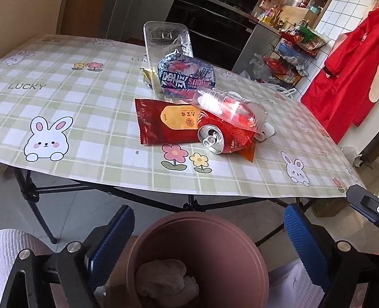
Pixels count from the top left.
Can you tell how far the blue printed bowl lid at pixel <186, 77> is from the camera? Maybe 0.386 meters.
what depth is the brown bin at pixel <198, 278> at 0.459 meters, roughly.
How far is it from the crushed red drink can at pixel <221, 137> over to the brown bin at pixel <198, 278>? Just about 0.393 meters.
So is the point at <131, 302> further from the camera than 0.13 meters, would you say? Yes
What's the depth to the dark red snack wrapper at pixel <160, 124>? Looks like 0.309 meters.
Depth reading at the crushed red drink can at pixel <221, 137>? That's 0.299 meters.
